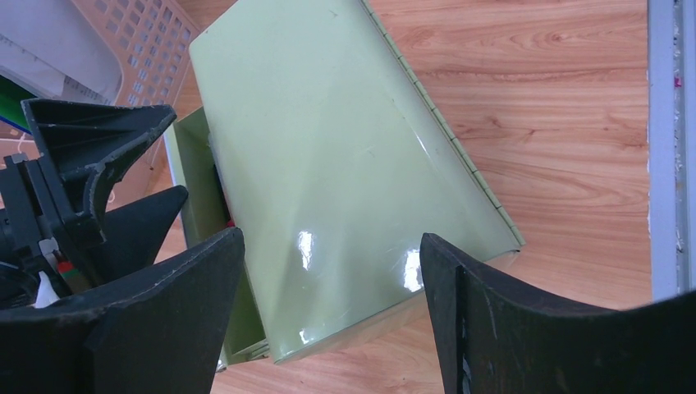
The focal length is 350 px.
Q: From the camera, how far is the point at [571, 162]? Tell me briefly.
A: The point at [571, 162] lies at roughly 352 millimetres from the camera.
Q: Depth estimate for the point at [336, 134], please. Tell me briefly.
A: The point at [336, 134] lies at roughly 217 millimetres from the camera.
Q: Looking at this photo, what's the depth of the point at [193, 350]? Tell me briefly.
A: The camera sees the point at [193, 350] at a depth of 101 millimetres.
